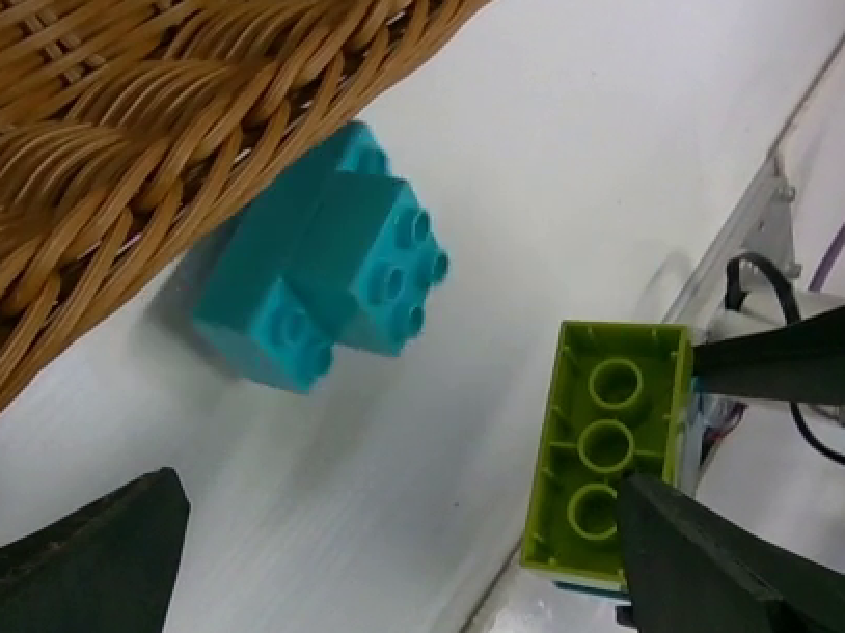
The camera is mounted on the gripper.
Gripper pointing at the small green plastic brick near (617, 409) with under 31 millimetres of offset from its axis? nope
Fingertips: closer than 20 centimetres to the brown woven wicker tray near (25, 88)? yep
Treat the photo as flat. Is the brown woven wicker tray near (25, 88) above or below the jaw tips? The brown woven wicker tray near (25, 88) appears above the jaw tips in the photo.
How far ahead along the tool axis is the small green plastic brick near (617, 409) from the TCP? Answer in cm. Close to 3.8 centimetres.
